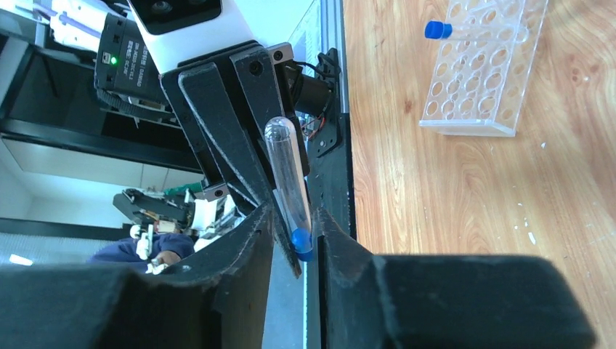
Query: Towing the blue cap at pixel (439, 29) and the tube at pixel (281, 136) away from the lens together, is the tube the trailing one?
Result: Yes
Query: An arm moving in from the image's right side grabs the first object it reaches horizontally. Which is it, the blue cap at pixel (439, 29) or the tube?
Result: The blue cap
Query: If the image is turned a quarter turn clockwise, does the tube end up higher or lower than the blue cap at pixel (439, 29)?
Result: Higher
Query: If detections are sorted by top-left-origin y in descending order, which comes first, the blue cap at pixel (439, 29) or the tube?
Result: The tube
